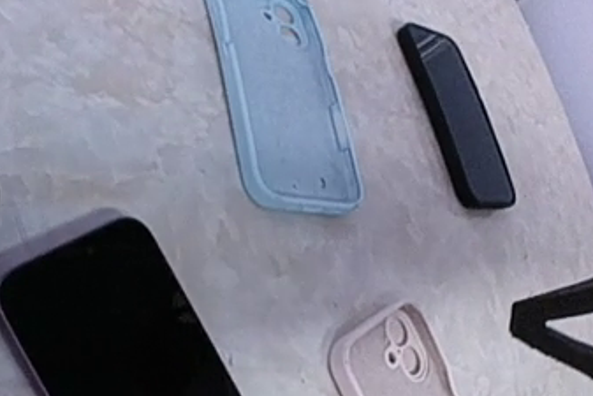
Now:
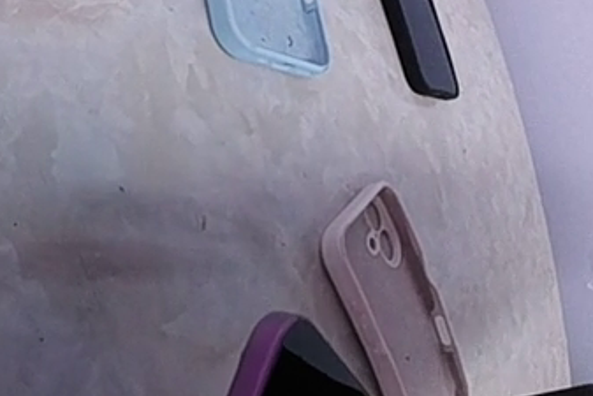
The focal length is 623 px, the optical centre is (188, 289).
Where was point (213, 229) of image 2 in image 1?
[239, 364]
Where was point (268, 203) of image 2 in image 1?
[296, 336]
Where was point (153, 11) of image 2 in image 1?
[186, 176]
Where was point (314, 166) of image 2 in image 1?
[346, 297]
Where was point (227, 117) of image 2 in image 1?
[257, 263]
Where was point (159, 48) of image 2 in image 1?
[190, 209]
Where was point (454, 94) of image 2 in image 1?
[511, 201]
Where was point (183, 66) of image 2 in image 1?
[214, 222]
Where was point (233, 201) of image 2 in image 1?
[259, 338]
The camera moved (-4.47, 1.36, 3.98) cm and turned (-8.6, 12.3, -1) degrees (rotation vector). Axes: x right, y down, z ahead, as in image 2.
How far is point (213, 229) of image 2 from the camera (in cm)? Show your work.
In image 1: (239, 364)
Lens distortion: small
Corrected for the turn = (239, 364) rotated by (8.6, -12.3, 1) degrees = (104, 270)
Shift in x = 104 − 213 = -109 px
Pixels from centre = 104 − 188 = -84 px
Depth = (focal length × move right − pixels from centre × move ahead) / shift = (623 × (-4.47) − (-84) × 3.98) / (-109) = (-2784.81 − (-334.32)) / (-109) = -2450.49 / (-109) = 22.5 cm
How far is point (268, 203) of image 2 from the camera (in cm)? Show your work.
In image 1: (296, 336)
Lens distortion: small
Corrected for the turn = (296, 336) rotated by (8.6, -12.3, 1) degrees = (161, 243)
Shift in x = 161 − 268 = -107 px
Pixels from centre = 161 − 188 = -27 px
Depth = (focal length × move right − pixels from centre × move ahead) / shift = (623 × (-4.47) − (-27) × 3.98) / (-107) = (-2784.81 − (-107.46)) / (-107) = -2677.35 / (-107) = 25.0 cm
